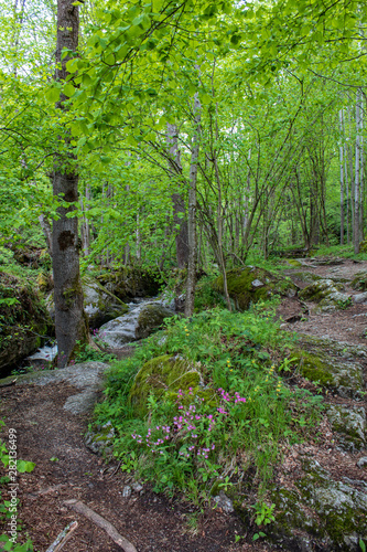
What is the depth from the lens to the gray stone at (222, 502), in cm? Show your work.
Opposite edges: (216, 495), (233, 512)
Real size parallel to the image plane ≈ 19.1 cm
Size in pixels = √((233 − 216)² + (512 − 495)²) = 24 px
Focal length ≈ 290 px
Depth = focal length × real size / size in pixels = 290 × 19.1 / 24 = 230.8 cm
